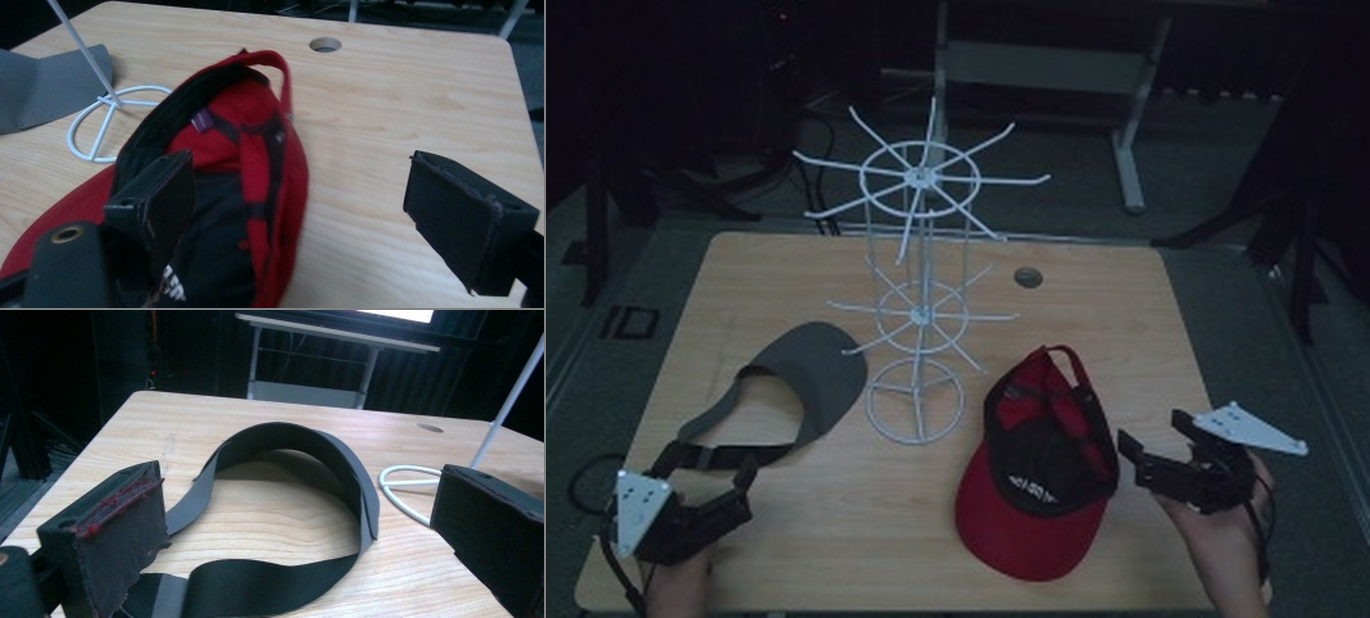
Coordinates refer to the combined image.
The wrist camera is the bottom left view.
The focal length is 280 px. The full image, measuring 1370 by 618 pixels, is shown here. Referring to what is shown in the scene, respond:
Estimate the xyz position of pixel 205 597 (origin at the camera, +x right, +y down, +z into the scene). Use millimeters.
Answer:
(-34, 70, 143)

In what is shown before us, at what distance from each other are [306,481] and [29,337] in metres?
1.357

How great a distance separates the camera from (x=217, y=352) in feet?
4.881

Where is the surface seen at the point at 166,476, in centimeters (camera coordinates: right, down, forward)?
(-9.7, 1.1, 25.7)

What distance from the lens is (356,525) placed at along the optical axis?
0.233 metres

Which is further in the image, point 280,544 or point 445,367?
point 445,367

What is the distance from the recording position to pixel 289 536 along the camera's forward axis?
0.208 metres

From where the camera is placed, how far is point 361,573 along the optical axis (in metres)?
0.185

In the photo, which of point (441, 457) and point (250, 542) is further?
point (441, 457)

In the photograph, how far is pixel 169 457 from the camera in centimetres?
29.0

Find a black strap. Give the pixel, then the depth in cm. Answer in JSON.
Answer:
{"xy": [341, 467], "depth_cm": 21.6}

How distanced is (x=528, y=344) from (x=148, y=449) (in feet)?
5.404

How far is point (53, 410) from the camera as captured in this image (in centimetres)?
121.4

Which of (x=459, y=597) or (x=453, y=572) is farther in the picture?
(x=453, y=572)

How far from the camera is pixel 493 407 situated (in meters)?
1.336

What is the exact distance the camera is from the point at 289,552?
192 mm

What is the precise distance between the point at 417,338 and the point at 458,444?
92.9 cm
